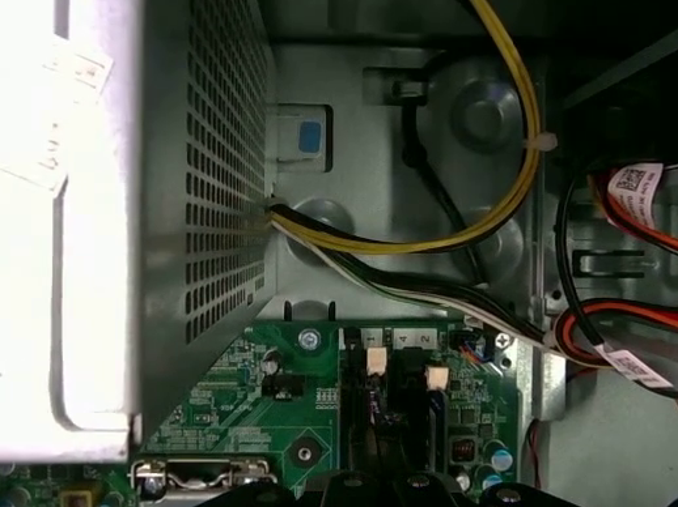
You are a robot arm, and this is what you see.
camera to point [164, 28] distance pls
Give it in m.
Close to 0.060 metres.
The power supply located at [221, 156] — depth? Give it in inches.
About 3.8 inches from the camera.
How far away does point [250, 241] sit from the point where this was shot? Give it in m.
It's roughly 0.137 metres from the lens.
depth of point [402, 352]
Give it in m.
0.193 metres.
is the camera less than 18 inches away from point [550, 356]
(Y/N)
Y
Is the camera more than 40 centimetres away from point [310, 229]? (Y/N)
N
